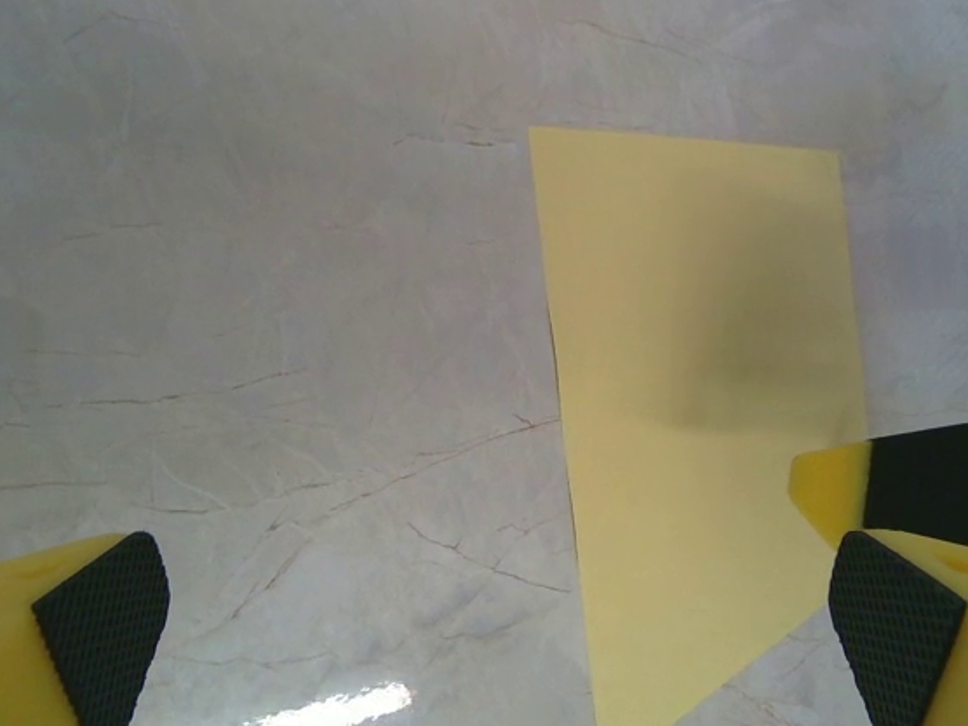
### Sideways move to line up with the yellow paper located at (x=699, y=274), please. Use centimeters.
right by 7.5 cm

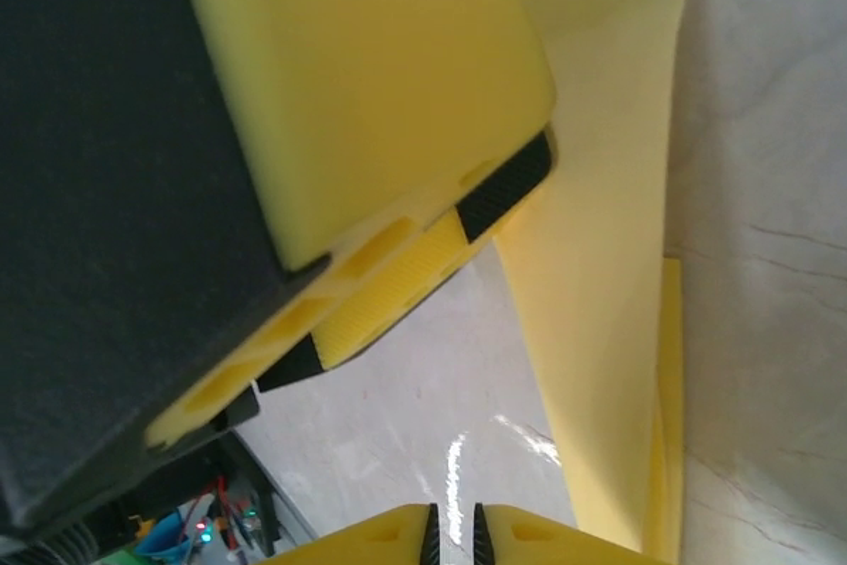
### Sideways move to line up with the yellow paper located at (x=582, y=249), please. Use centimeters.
right by 2.4 cm

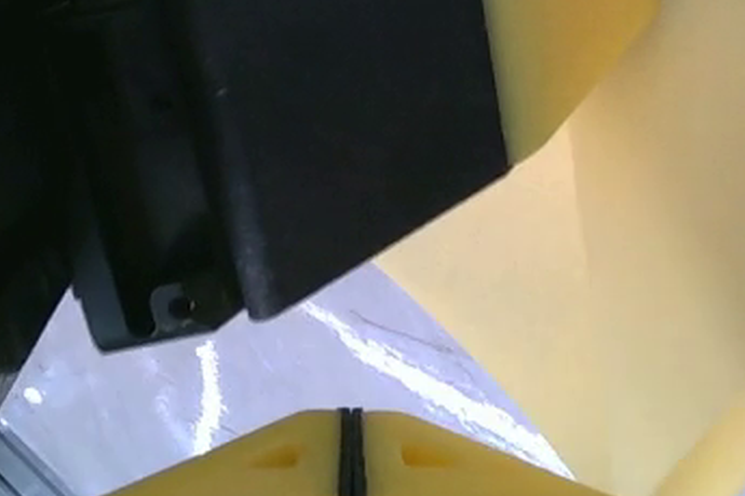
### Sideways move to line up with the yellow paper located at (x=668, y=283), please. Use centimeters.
right by 5.1 cm

